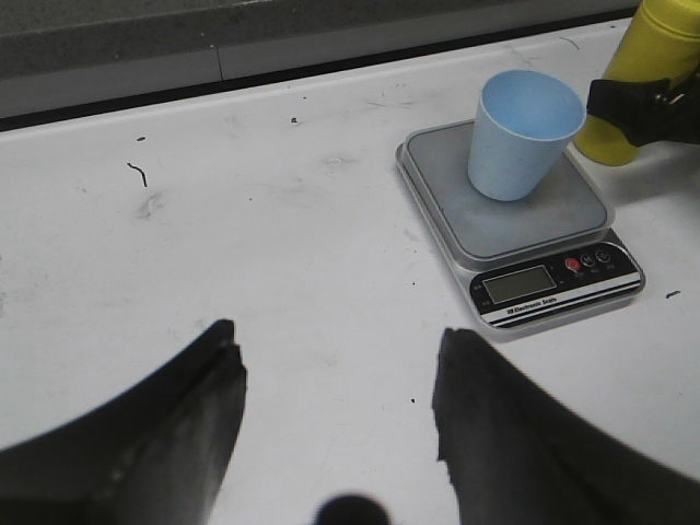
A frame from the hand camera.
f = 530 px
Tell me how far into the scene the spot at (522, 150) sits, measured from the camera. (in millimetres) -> Somewhere near 378 millimetres.
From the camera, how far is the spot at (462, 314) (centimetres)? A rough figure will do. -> I'd estimate 42 centimetres.
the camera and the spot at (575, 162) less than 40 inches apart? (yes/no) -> yes
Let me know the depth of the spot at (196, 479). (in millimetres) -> 90 millimetres.
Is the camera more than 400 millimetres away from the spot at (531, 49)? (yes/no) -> yes
